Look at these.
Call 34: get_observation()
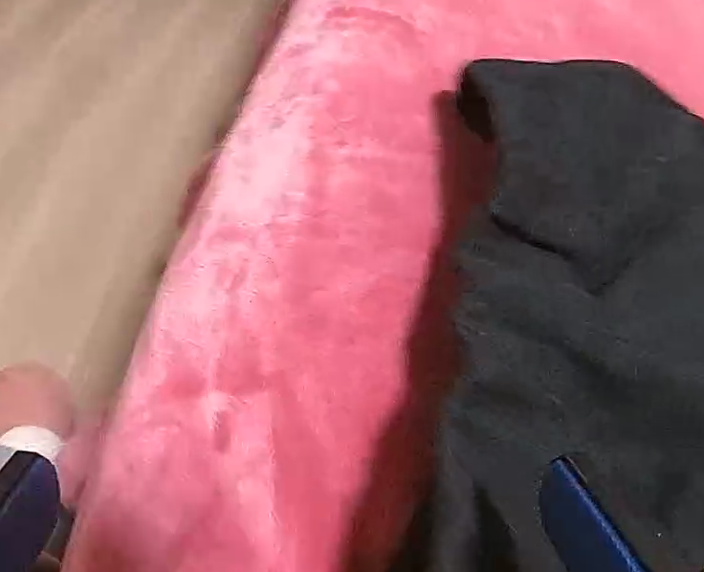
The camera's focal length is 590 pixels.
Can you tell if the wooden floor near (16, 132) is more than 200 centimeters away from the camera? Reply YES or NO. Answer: NO.
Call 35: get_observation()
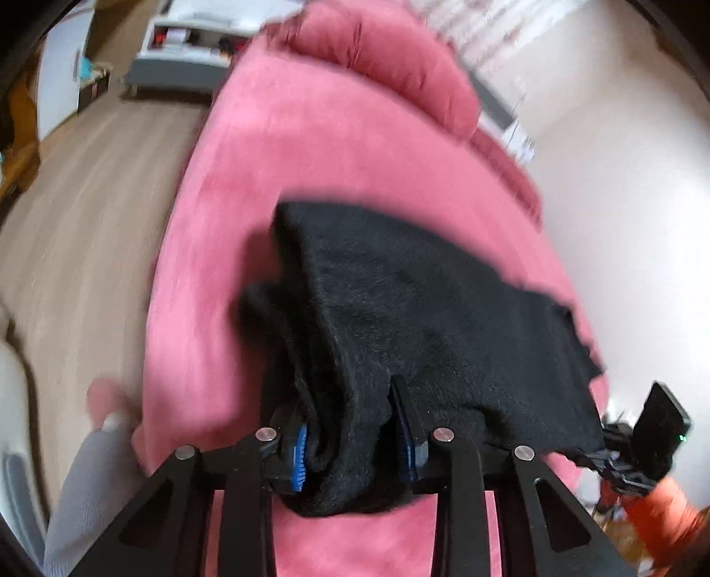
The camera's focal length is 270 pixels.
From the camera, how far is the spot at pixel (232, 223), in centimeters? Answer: ~19.2 centimeters.
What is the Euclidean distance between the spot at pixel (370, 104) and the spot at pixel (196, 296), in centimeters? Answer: ~62.9 centimeters.
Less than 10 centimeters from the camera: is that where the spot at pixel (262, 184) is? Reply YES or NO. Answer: NO.
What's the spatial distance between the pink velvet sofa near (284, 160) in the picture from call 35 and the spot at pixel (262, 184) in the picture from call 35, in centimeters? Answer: ~5.6 centimeters.
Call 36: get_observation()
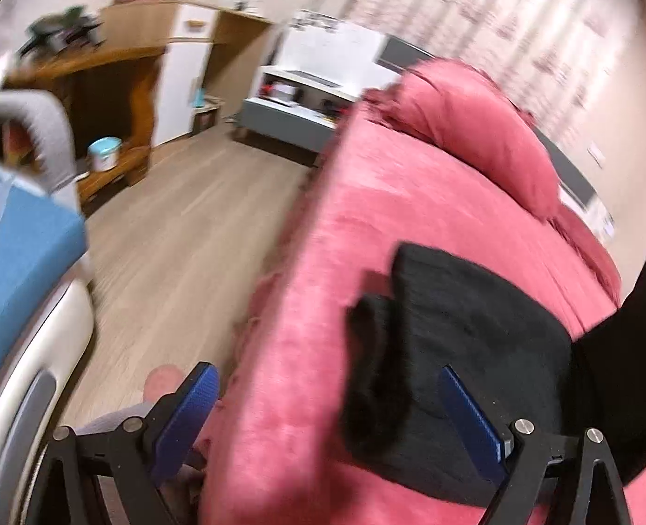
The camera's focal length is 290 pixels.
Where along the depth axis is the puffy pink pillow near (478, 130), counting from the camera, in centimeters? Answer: ~81.9 centimeters.
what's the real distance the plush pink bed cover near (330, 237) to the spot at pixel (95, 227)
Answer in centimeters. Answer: ~86.8 centimeters.
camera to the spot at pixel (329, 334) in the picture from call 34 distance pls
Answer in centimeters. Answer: ~19.8 centimeters.
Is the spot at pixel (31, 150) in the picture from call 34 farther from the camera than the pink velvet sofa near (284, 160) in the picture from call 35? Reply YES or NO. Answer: YES.
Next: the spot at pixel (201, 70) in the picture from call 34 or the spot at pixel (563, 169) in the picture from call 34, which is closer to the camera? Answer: The spot at pixel (563, 169) in the picture from call 34.
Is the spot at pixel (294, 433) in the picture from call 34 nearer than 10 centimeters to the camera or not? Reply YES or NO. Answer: NO.
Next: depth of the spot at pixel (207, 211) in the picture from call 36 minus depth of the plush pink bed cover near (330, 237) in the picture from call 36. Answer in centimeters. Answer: ~67.3 centimeters.
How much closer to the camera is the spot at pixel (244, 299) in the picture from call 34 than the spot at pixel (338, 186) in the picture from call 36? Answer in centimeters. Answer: 19.8 centimeters.
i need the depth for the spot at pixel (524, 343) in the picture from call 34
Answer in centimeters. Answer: ~19.0 centimeters.
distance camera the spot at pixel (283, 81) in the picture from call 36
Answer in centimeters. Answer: ~134.6 centimeters.
